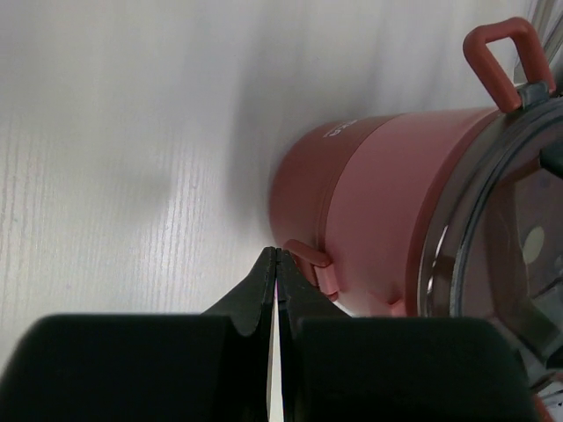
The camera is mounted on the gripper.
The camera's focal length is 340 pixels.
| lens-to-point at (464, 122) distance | 6.1 in |
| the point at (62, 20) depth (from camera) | 7.9 in |
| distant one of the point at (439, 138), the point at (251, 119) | the point at (251, 119) |
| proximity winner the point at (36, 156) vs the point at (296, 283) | the point at (296, 283) |
